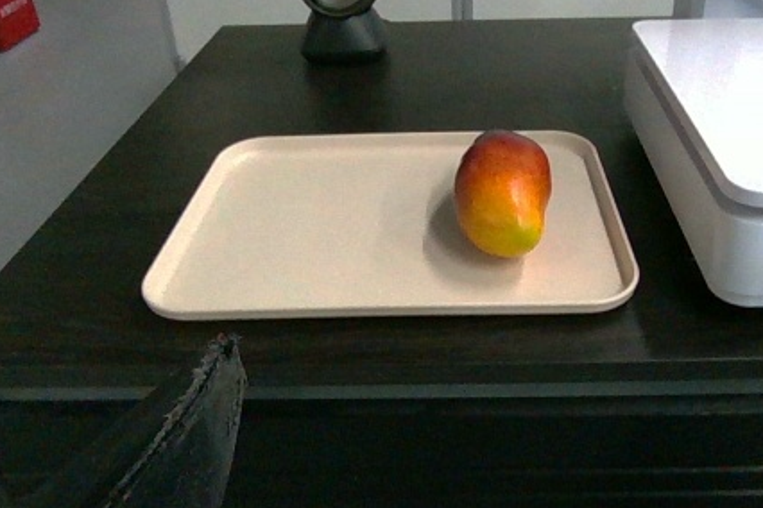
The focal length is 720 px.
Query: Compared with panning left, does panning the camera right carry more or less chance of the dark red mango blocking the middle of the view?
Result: more
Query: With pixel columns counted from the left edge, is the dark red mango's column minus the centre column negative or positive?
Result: positive
